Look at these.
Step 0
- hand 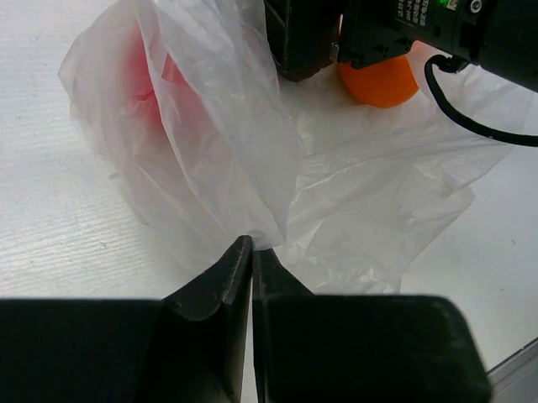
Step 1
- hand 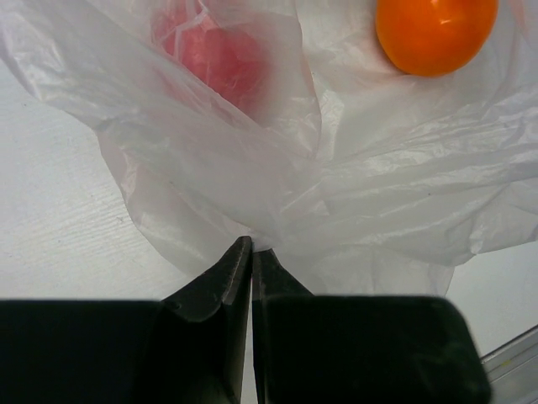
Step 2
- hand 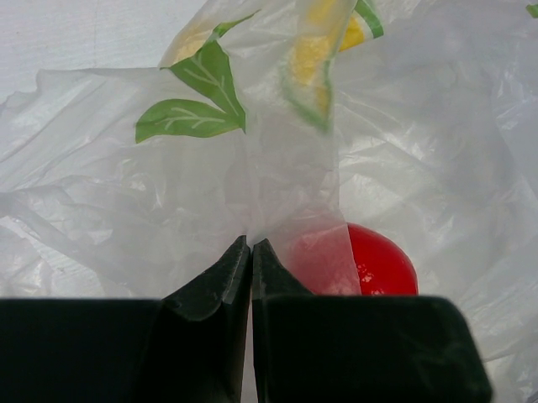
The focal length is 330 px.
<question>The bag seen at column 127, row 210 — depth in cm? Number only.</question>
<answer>23.1</answer>
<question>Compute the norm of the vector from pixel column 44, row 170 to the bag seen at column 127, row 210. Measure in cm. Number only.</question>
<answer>6.2</answer>
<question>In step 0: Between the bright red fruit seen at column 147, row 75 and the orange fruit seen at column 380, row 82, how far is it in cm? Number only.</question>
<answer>18.6</answer>
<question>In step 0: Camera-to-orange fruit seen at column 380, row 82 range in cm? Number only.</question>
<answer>27.6</answer>
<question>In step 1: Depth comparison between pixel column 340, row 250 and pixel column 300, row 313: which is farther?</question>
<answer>pixel column 340, row 250</answer>
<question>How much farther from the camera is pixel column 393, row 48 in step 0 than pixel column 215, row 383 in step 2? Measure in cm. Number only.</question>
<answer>12.9</answer>
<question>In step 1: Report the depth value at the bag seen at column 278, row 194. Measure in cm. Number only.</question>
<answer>22.7</answer>
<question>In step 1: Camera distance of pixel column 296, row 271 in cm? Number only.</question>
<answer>23.3</answer>
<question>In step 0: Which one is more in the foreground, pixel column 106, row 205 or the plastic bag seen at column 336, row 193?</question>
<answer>pixel column 106, row 205</answer>
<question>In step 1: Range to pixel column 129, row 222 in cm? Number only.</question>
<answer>21.3</answer>
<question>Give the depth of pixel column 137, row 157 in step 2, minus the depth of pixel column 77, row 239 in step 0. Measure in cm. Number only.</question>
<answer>4.3</answer>
